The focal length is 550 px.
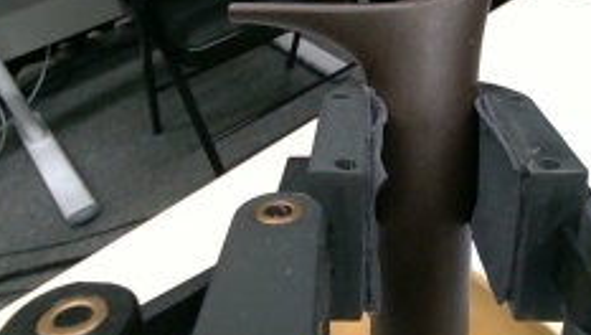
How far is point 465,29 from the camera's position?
91mm

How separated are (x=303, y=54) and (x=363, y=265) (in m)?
1.646

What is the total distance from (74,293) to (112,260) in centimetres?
30.5

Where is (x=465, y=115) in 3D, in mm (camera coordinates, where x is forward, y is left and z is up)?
(95, -31, 9)

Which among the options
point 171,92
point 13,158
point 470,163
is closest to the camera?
point 470,163

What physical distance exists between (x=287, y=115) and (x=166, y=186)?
35.1cm

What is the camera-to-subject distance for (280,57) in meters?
1.703

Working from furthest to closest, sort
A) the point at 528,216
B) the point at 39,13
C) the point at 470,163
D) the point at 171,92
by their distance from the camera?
the point at 171,92, the point at 39,13, the point at 470,163, the point at 528,216

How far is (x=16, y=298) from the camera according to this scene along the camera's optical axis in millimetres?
1219

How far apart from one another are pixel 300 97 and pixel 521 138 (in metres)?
1.458

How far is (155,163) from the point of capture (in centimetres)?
145.0

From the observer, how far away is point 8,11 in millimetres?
1377

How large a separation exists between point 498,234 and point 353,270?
2.4 centimetres

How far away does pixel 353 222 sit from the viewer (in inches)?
3.13

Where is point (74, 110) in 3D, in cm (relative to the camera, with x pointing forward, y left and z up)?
(170.1, 62.5, 16.9)

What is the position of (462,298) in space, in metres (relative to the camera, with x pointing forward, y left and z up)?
(0.105, -0.033, -0.025)

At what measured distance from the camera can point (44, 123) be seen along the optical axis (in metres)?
1.554

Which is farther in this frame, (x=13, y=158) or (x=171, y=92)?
(x=171, y=92)

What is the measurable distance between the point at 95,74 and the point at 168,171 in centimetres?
60.3

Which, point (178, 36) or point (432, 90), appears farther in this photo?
point (178, 36)

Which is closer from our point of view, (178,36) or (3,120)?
(178,36)

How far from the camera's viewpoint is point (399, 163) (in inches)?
3.84

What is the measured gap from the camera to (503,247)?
0.084 metres
